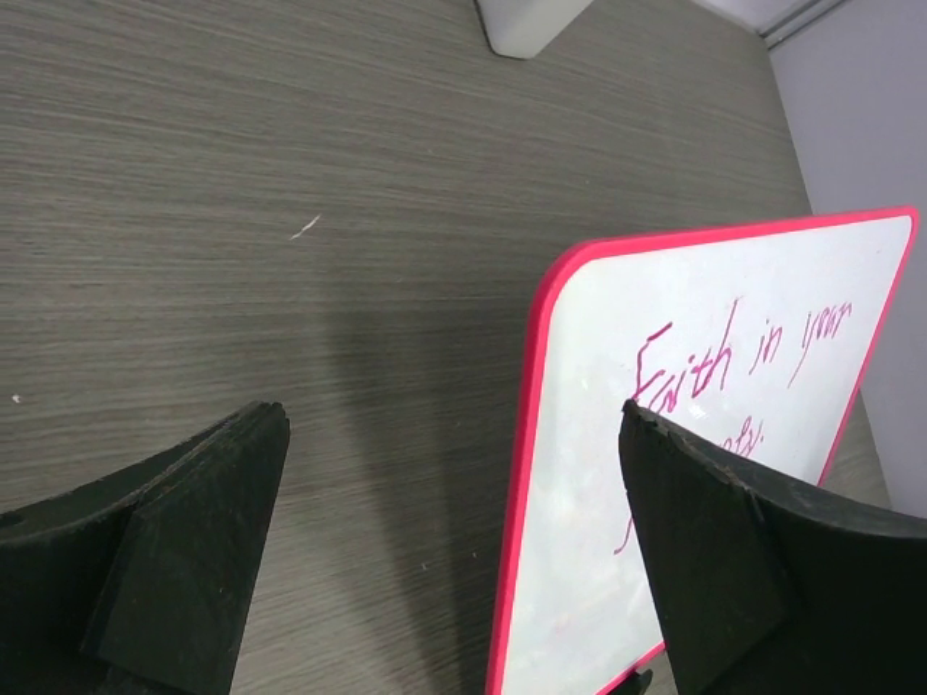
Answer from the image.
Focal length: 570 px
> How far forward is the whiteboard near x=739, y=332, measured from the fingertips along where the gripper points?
About 103mm.
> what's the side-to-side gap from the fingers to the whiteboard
140mm to the right, more or less.
